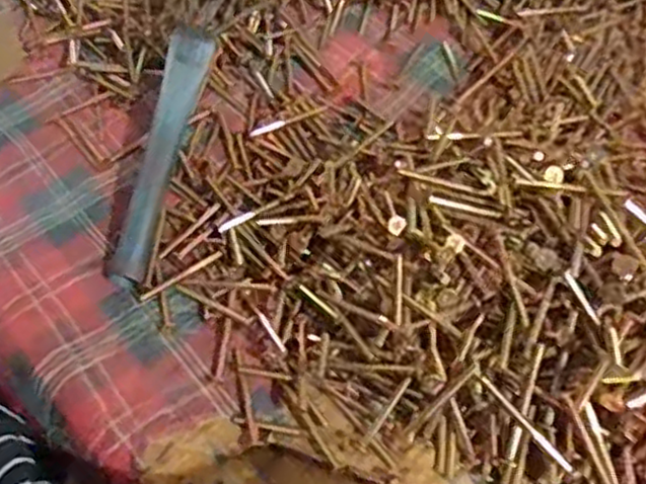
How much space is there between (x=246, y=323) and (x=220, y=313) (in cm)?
2.0

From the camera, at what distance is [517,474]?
0.437 metres

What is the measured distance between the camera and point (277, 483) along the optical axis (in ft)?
1.435

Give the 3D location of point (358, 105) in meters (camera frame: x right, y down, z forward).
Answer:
(0.028, -0.116, 0.635)

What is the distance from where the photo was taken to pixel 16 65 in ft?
2.004

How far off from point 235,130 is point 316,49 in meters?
0.126

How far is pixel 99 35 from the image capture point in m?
0.639

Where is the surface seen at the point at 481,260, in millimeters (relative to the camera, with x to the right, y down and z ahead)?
(95, 11, 478)

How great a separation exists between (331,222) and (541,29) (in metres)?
0.323

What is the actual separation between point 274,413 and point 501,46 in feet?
1.313

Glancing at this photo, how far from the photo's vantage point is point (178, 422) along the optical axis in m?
0.444

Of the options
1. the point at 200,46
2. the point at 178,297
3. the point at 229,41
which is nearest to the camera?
the point at 178,297

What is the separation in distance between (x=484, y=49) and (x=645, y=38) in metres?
0.139

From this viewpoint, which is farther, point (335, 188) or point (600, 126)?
point (600, 126)

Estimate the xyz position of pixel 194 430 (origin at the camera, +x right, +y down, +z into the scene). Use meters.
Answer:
(-0.078, 0.114, 0.442)

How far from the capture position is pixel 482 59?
2.193 ft

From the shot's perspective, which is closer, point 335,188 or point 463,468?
point 463,468

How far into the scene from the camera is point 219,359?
0.471 metres

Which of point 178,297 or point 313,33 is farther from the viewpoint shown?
point 313,33

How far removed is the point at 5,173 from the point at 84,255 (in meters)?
0.115

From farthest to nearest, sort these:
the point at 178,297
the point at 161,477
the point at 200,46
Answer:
1. the point at 200,46
2. the point at 178,297
3. the point at 161,477

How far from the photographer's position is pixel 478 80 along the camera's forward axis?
2.135 feet

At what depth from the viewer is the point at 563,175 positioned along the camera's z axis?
49.1cm
